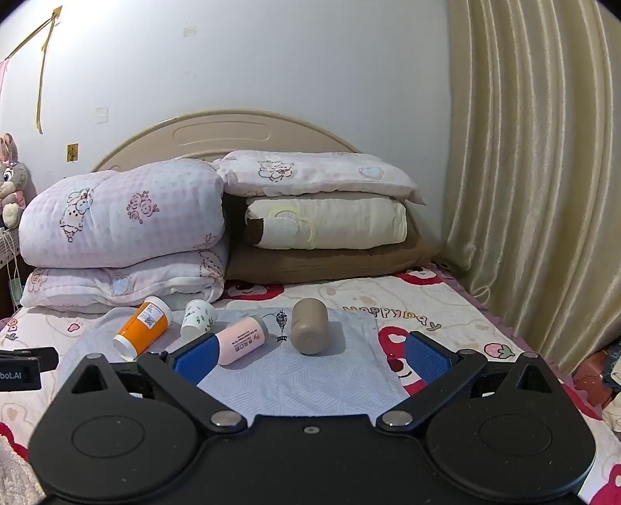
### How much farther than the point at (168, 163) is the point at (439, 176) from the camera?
about 669mm

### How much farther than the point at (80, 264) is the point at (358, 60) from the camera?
about 483mm

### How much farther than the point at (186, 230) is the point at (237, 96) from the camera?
about 410mm

